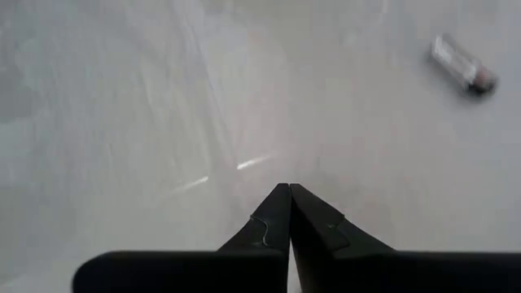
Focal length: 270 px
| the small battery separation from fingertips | 16 centimetres |
